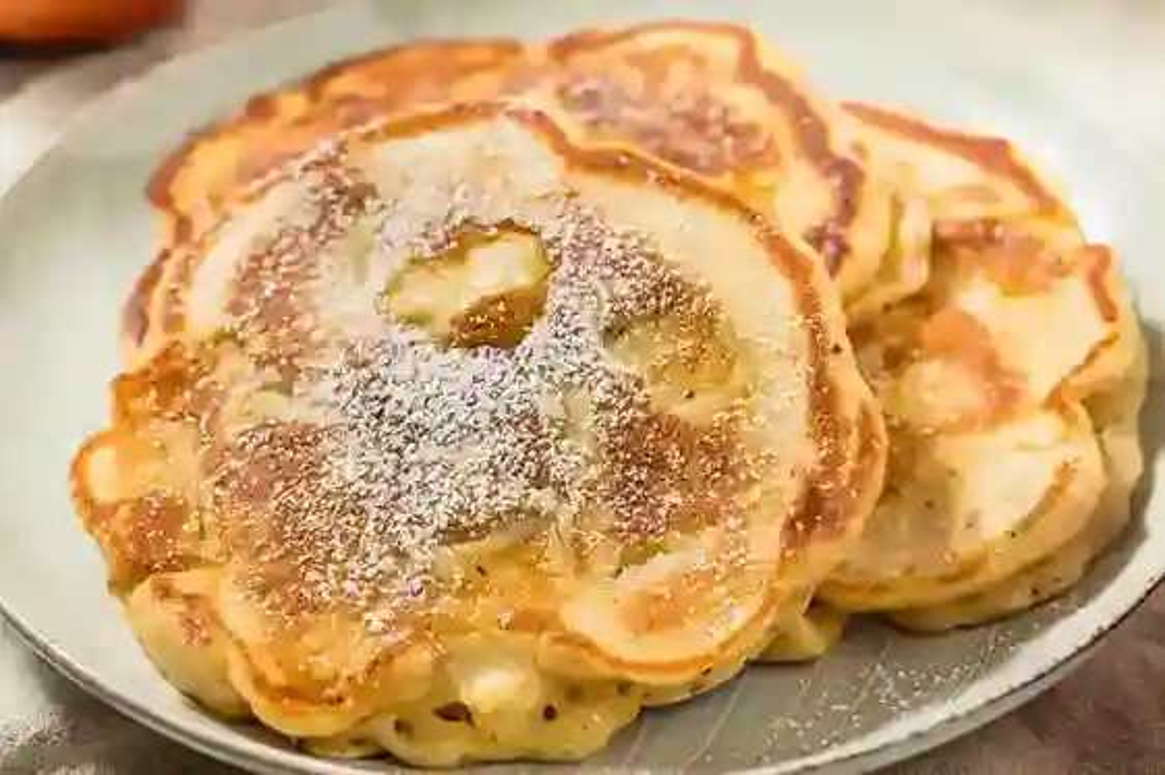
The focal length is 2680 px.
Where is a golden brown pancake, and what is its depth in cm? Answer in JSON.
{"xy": [477, 442], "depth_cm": 41.0}
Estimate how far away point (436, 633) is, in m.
0.389
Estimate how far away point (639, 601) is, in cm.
39.2
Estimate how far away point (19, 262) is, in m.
0.470
